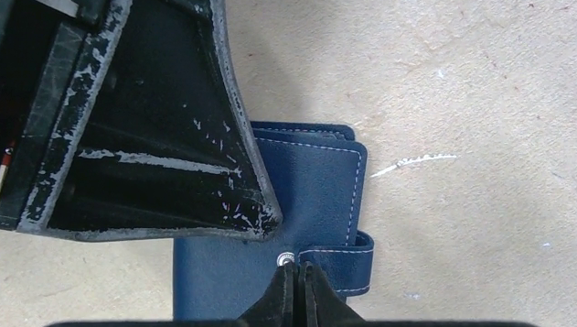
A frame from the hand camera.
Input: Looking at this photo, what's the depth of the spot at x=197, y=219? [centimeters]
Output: Roughly 12.7 cm
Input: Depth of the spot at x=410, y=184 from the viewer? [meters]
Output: Roughly 0.164 m
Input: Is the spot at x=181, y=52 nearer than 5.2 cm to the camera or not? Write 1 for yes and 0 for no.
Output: 0
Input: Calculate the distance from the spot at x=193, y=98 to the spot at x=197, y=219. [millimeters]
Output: Roughly 40 mm
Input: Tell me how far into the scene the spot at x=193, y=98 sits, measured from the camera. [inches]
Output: Roughly 4.3 in
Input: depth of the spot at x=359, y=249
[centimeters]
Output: Roughly 15.5 cm
